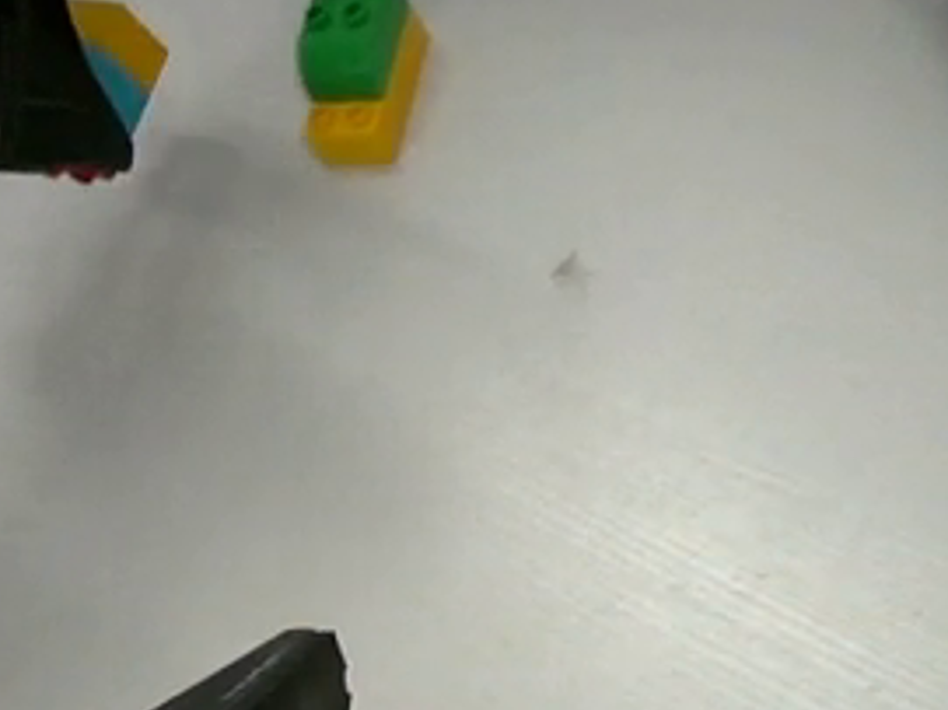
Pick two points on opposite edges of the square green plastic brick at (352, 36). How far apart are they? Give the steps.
Physical span ≈ 3.5 cm
Opposite edges: (306, 24), (398, 48)
Span in the image = sqrt((398 - 306)^2 + (48 - 24)^2) = 95 px
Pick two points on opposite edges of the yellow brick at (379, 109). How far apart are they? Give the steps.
Physical span ≈ 5.3 cm
Opposite edges: (327, 162), (421, 68)
Span in the image = sqrt((421 - 327)^2 + (162 - 68)^2) = 133 px
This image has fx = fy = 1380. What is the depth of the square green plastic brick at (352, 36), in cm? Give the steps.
Distance = focal length * physical span / span in the image = 1380 * 3.5 / 95 = 50.8 cm
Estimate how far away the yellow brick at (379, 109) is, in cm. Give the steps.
Distance = focal length * physical span / span in the image = 1380 * 5.3 / 133 = 55.0 cm
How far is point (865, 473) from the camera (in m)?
0.429
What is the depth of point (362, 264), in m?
0.515
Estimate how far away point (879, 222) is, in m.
0.466
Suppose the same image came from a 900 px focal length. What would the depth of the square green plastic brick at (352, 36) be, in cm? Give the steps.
Distance = focal length * physical span / span in the image = 900 * 3.5 / 95 = 33.2 cm
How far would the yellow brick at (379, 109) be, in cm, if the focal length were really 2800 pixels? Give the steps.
Distance = focal length * physical span / span in the image = 2800 * 5.3 / 133 = 111.6 cm
